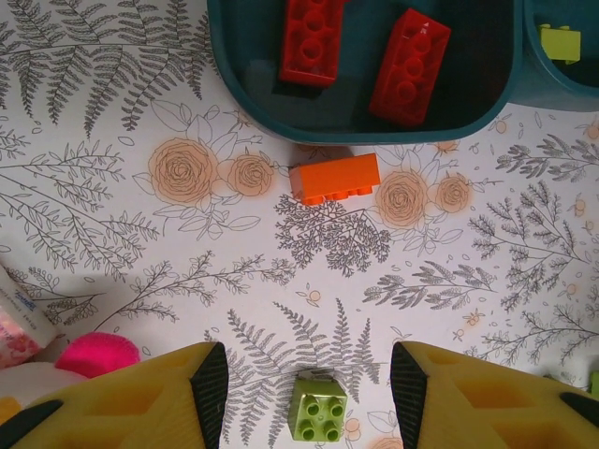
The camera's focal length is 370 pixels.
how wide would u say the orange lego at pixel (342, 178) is 2.4 cm
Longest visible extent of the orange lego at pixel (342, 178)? 5.2 cm
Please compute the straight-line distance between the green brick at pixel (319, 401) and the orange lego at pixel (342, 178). 14.1 cm
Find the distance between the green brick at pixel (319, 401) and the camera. 23.0 cm
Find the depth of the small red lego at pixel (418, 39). 22.8 cm
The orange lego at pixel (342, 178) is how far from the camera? 21.2 cm
